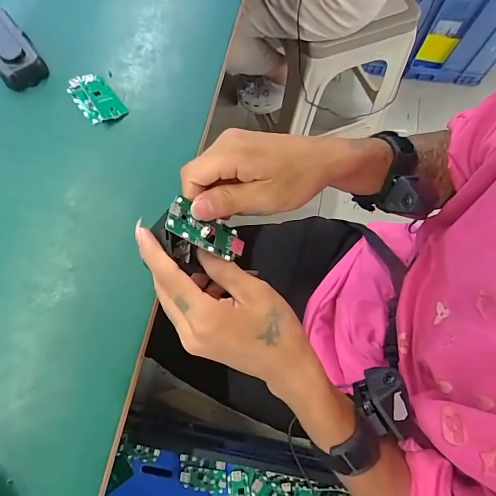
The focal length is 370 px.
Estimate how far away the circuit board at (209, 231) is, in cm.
27.9
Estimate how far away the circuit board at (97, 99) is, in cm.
43.3
